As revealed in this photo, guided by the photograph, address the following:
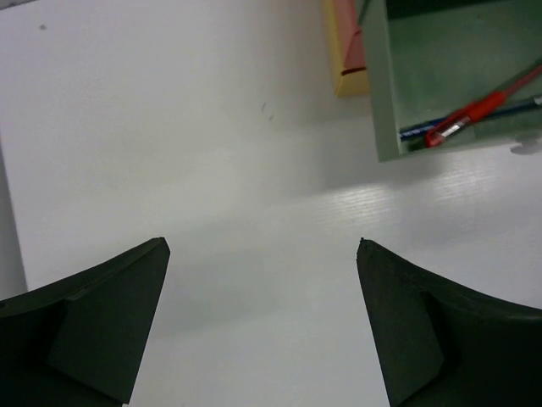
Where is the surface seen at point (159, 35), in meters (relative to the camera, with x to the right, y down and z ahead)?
(-0.148, -0.217, 0.424)

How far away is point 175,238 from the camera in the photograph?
412mm

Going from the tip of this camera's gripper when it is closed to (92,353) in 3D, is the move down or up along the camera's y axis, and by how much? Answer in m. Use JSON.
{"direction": "down", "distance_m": 0.022}

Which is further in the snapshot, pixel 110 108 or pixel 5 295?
pixel 5 295

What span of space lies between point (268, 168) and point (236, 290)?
0.153m

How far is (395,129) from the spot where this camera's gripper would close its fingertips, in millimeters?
118

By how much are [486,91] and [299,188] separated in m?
0.213

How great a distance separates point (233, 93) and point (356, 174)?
7.14 inches

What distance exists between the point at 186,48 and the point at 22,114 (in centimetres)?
23.6

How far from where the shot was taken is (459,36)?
0.247 metres

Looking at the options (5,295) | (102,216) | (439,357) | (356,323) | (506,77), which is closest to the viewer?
(439,357)

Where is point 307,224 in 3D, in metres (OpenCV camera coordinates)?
(0.040, 0.024, 0.400)

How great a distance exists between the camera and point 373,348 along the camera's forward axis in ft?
1.275

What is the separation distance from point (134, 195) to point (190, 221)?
3.16 inches

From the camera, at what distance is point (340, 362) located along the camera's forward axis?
39.0 cm

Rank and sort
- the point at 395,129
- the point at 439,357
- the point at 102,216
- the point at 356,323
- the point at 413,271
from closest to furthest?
the point at 439,357 → the point at 413,271 → the point at 395,129 → the point at 356,323 → the point at 102,216

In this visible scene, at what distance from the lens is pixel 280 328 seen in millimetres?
397

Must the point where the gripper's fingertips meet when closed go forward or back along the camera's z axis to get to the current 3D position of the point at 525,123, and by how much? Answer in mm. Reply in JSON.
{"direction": "forward", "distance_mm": 90}

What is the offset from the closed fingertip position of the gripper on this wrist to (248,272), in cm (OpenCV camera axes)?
(-2.4, 6.5, 25.4)

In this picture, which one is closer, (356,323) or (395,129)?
(395,129)

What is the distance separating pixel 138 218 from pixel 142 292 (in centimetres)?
31.9

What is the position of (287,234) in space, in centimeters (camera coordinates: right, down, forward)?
(1.6, 3.7, 40.1)

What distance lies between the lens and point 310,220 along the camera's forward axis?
40.0cm

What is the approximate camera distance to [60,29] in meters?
0.435

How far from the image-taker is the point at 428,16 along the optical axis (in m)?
0.248

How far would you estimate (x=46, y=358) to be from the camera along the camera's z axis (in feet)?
0.234

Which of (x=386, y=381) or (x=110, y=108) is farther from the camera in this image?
(x=110, y=108)
